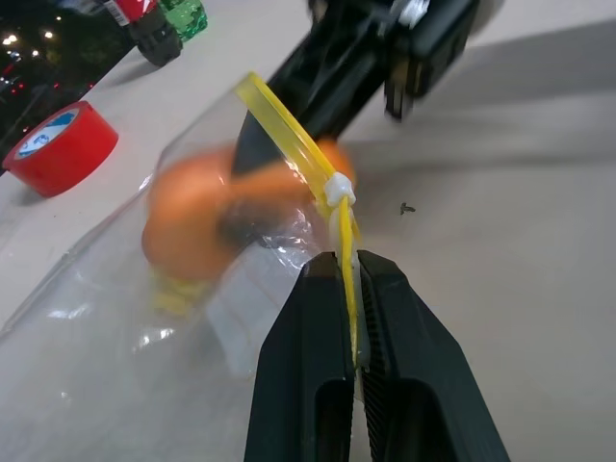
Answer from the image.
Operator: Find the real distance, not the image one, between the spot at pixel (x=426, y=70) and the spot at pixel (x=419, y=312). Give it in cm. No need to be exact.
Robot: 9 cm
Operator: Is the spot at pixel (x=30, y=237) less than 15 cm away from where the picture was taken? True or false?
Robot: false
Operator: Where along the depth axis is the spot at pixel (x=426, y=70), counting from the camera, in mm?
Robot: 122 mm
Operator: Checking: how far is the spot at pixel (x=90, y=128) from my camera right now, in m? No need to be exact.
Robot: 0.38 m
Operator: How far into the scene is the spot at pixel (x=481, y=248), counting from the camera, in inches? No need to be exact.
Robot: 6 in
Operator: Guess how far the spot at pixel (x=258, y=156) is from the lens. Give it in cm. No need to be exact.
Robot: 13 cm
